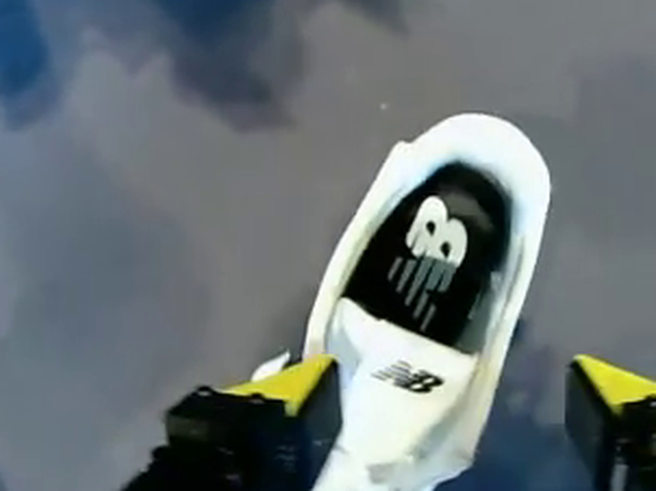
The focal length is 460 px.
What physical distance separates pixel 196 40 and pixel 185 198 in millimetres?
104

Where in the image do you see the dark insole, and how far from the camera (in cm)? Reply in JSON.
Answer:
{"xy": [431, 259], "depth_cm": 21.1}

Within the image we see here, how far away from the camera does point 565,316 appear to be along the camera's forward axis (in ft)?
0.788

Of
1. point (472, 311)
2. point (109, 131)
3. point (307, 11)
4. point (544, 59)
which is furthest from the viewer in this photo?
point (109, 131)

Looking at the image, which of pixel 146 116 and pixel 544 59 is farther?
pixel 146 116

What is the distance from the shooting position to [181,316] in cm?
27.7

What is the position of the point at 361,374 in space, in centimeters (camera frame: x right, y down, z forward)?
(1.0, 4.5, 15.6)

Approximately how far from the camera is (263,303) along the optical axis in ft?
0.881

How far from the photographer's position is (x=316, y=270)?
263mm

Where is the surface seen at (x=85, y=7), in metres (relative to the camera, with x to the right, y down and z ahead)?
(-0.208, -0.173, 0.294)

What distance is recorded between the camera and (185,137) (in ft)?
0.907

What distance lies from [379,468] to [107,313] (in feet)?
0.701

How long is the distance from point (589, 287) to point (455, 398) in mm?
146

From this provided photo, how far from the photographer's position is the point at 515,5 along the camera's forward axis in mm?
243

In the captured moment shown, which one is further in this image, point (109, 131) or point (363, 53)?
point (109, 131)

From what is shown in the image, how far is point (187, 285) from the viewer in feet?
0.907

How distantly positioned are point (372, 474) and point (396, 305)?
0.271 ft

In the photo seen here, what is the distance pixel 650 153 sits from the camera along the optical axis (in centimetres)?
23.0
